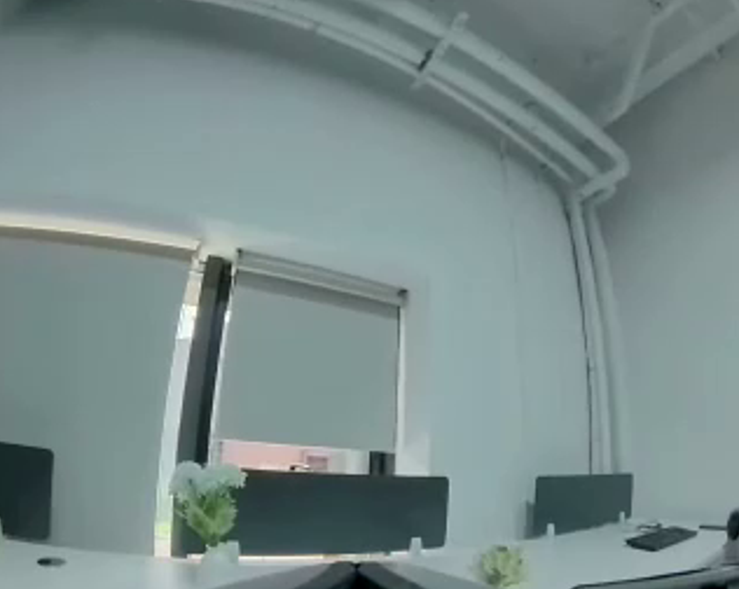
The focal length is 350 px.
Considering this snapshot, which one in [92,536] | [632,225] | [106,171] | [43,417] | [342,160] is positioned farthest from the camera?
[632,225]

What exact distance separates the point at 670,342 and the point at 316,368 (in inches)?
71.94

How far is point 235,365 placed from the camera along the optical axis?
1130 mm

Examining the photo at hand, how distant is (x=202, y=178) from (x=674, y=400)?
2319mm

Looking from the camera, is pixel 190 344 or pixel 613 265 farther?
pixel 613 265

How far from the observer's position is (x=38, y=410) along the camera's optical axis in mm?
762

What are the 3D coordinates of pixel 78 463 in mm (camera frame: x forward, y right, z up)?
(753, -853, -440)

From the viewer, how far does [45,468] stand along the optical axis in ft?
1.953

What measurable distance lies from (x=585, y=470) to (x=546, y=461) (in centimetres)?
35.2

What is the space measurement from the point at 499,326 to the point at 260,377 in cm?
101.3

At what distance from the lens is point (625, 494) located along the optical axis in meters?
1.356

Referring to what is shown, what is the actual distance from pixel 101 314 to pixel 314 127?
1.075 metres

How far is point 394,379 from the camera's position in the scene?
1377 mm

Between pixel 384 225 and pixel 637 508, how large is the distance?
1.897 metres

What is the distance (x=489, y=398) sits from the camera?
4.373 feet

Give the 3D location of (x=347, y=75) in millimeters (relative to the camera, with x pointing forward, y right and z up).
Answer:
(1711, -97, 1086)

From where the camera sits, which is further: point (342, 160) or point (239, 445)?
point (342, 160)

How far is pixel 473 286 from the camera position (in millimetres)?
1515

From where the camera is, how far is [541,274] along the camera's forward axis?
1793 mm

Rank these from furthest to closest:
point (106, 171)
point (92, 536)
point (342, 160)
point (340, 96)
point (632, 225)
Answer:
point (632, 225)
point (340, 96)
point (342, 160)
point (106, 171)
point (92, 536)

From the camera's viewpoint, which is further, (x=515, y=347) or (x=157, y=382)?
(x=515, y=347)

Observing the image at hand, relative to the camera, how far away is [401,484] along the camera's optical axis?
0.937m

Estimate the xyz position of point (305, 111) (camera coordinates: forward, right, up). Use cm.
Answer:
(148.0, -25.8, 78.4)
